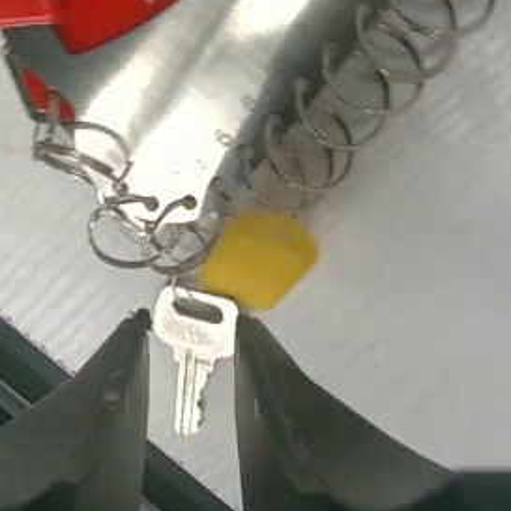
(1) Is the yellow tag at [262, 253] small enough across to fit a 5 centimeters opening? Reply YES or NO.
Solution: YES
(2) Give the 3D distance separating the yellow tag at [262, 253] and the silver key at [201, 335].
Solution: 3.7 centimeters or so.
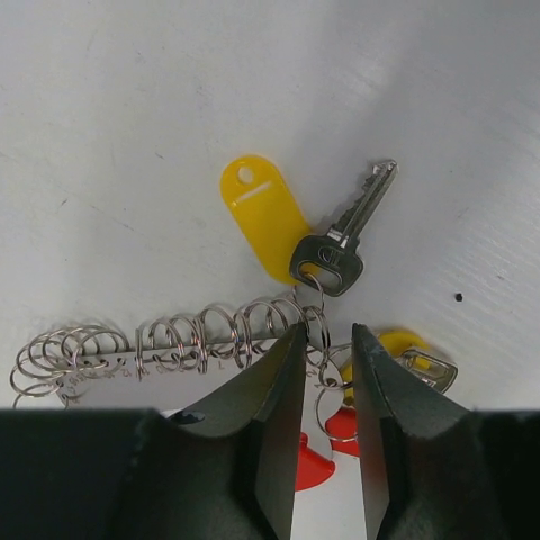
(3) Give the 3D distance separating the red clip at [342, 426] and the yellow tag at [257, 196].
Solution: 10.1 centimeters or so.
